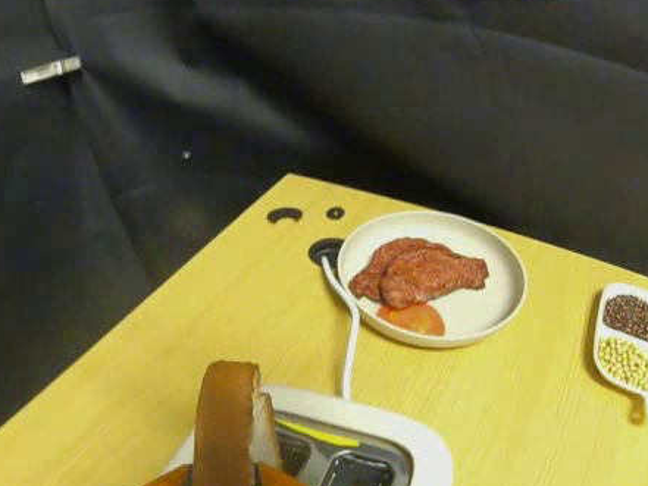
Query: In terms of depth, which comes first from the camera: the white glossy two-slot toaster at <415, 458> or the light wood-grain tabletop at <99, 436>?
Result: the white glossy two-slot toaster
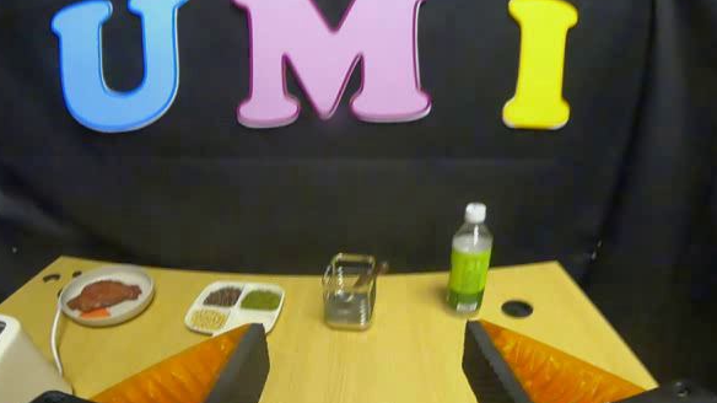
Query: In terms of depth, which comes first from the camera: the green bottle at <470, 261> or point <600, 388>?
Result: point <600, 388>
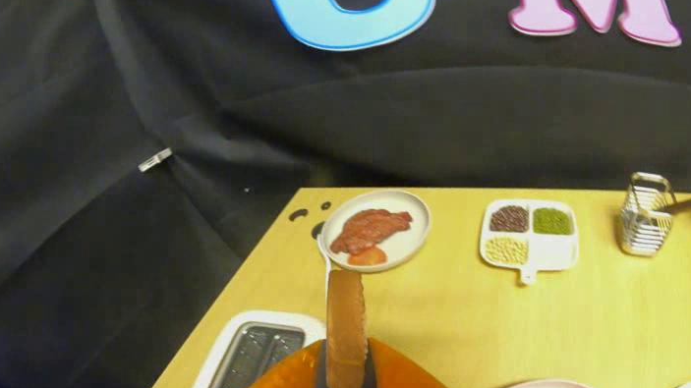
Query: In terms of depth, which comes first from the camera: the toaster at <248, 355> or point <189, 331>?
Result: the toaster at <248, 355>
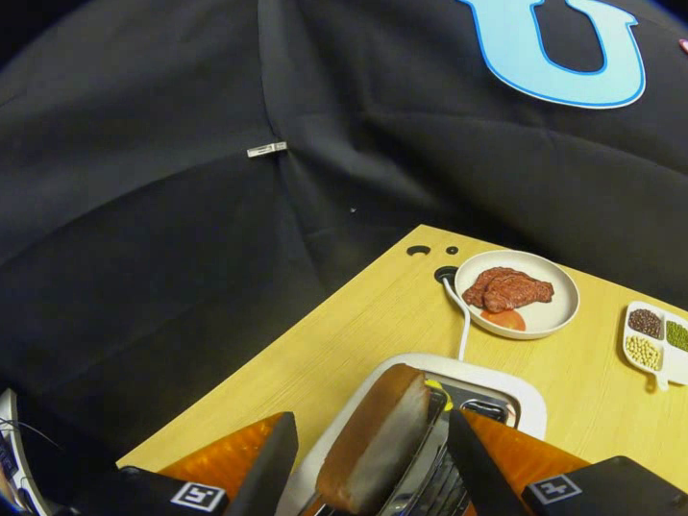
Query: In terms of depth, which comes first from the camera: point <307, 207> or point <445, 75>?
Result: point <445, 75>
